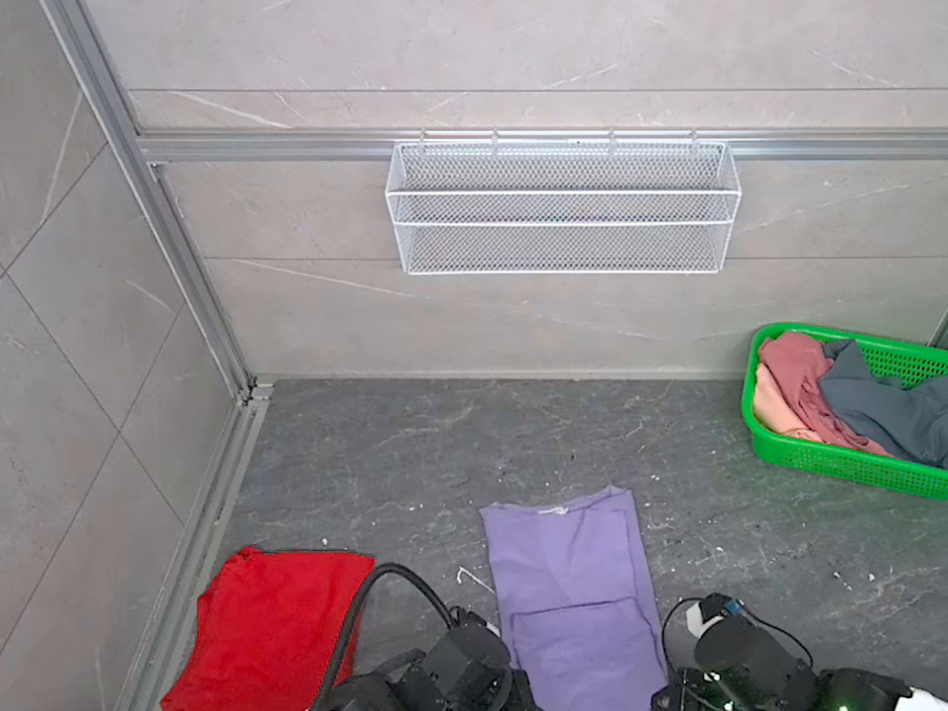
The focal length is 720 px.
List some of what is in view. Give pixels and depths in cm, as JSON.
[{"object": "green plastic basket", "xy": [860, 411], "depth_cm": 105.8}, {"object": "white wire mesh shelf", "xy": [448, 217], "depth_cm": 89.5}, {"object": "pink t shirt", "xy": [789, 396], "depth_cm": 106.0}, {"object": "dark grey t shirt", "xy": [931, 420], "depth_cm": 108.4}]
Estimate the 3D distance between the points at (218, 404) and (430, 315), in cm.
39.5
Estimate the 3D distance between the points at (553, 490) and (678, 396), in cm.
28.2
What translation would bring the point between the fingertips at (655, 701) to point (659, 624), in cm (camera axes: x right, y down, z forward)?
2.4, -5.2, 13.3
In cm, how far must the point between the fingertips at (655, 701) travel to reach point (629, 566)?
22.6
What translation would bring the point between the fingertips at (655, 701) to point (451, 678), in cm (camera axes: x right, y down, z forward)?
-20.0, -8.8, -18.8
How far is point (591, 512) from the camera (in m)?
1.04
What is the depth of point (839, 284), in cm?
112.6
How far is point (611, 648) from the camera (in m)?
0.93
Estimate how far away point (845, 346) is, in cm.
114.3
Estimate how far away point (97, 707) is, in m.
0.90
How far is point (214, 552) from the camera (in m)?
1.02
